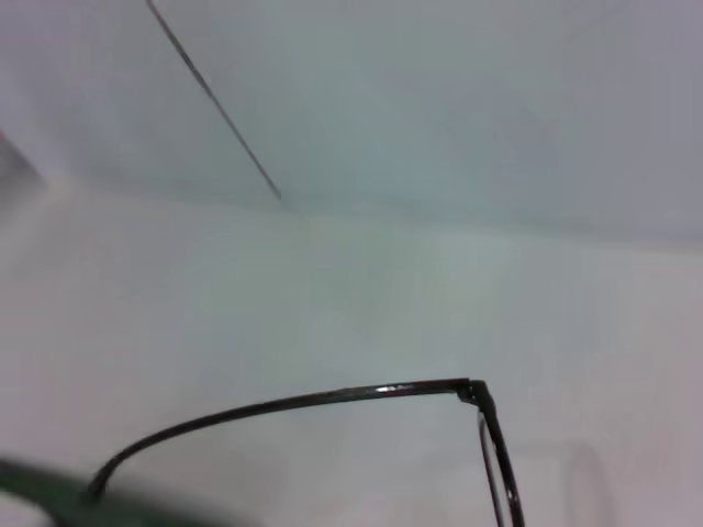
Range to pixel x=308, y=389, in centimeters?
42.2 centimeters.

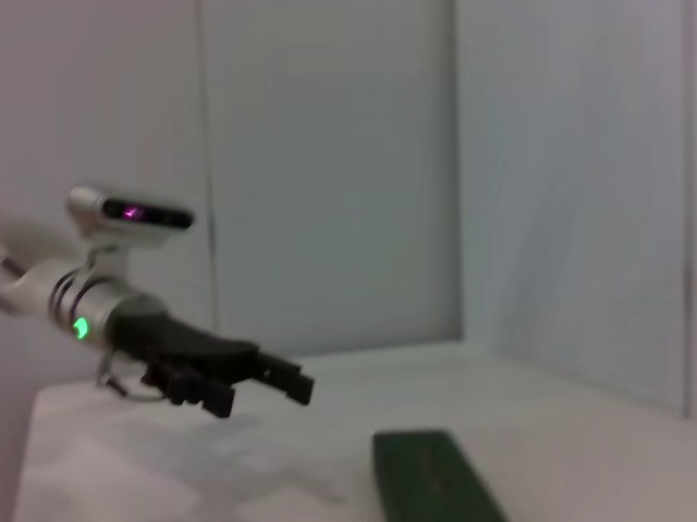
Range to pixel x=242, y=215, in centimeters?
82.4 centimeters.

